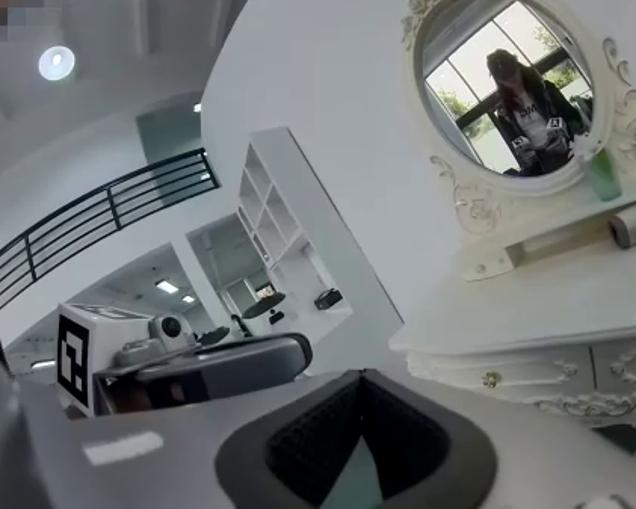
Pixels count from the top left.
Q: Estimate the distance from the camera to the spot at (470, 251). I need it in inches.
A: ~23.5 in
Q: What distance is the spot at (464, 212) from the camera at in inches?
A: ~24.5 in
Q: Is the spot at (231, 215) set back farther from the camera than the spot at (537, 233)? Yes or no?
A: yes
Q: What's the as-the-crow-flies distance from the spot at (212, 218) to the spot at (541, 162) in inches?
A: ~130.6 in
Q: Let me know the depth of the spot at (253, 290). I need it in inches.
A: ~184.2 in
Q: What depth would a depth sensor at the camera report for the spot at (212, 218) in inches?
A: ~119.1 in
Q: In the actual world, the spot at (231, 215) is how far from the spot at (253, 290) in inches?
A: ~79.1 in
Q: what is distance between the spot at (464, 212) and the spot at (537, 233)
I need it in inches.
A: ~10.0 in
